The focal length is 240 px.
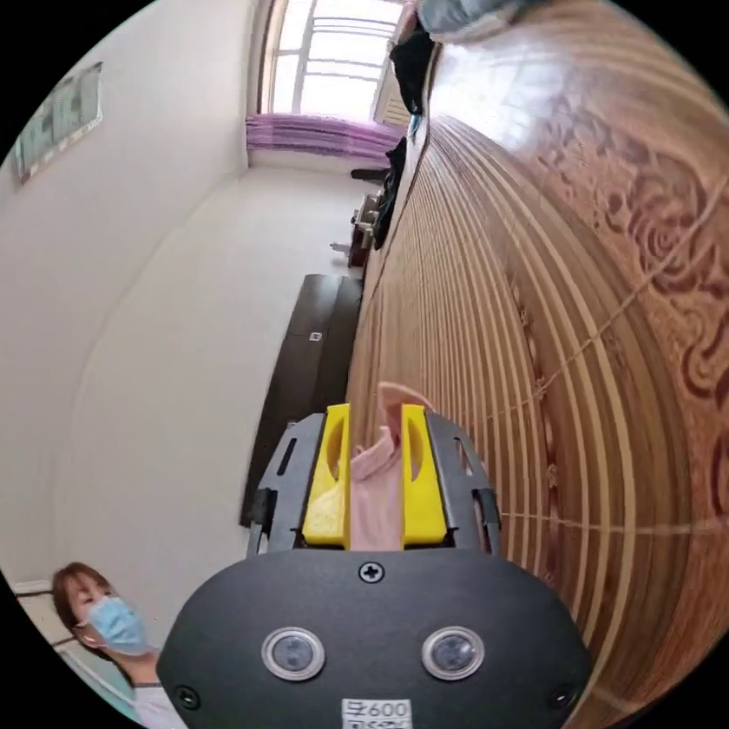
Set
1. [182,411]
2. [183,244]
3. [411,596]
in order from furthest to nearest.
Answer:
[183,244] → [182,411] → [411,596]

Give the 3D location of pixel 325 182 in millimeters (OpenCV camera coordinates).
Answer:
(-617, -2773, 3161)

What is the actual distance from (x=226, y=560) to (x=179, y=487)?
68.5 centimetres

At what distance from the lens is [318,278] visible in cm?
233.7

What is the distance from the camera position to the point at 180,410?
173.9cm

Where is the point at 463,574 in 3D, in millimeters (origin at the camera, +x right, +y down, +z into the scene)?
(20, 44, 37)

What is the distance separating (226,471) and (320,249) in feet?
7.70

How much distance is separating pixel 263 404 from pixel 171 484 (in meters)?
1.06

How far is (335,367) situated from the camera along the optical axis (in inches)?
77.81

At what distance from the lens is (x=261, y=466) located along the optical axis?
171.5 centimetres

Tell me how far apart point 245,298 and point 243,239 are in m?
0.94

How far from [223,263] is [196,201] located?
4.298ft

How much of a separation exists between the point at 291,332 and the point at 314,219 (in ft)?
5.40

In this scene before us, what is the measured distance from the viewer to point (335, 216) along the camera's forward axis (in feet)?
9.16

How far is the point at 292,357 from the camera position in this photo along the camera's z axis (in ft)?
6.76

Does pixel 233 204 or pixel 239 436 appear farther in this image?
pixel 233 204

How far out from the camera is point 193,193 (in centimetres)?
235.2

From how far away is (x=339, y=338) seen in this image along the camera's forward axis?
2.07m

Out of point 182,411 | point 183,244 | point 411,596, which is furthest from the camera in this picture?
point 183,244

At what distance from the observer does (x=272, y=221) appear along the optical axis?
2.71 metres

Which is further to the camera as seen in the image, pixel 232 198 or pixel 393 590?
pixel 232 198

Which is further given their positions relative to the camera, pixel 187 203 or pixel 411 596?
pixel 187 203

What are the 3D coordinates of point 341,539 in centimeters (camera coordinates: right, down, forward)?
(-0.7, 4.5, 5.3)
